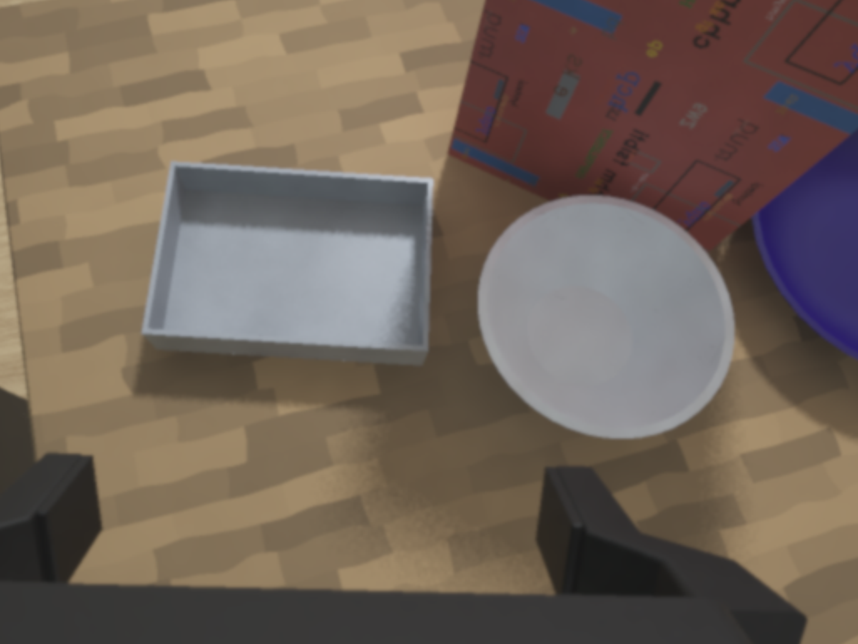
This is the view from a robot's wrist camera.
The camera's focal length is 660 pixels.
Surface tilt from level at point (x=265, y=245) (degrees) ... 0°
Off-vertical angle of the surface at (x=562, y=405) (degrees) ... 36°
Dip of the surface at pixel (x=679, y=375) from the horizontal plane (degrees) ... 53°
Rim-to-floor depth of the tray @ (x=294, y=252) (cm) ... 2.0 centimeters
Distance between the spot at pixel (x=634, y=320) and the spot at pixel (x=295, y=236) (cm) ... 15.6 centimeters
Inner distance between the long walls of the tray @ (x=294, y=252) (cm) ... 7.5 centimeters
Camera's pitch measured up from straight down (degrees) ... 20°
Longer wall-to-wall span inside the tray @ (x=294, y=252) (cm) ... 11.1 centimeters
